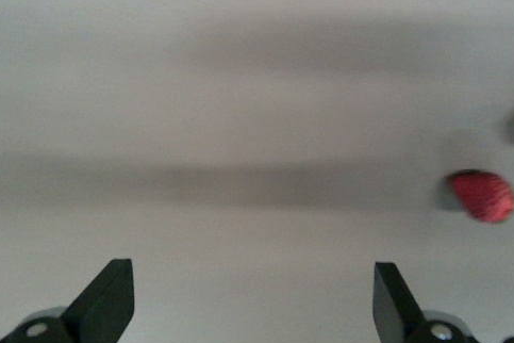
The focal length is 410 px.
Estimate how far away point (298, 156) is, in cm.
26.3
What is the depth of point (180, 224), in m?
0.273
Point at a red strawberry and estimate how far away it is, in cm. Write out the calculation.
Pixel: (486, 195)
Edges: (469, 171), (504, 220)
Apparent size = √((504 − 469)² + (220 − 171)²) = 60 px
Real size ≈ 3.7 cm
Depth = focal length × real size / apparent size = 410 × 3.7 / 60 = 25.3 cm
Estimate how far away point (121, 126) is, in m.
0.248
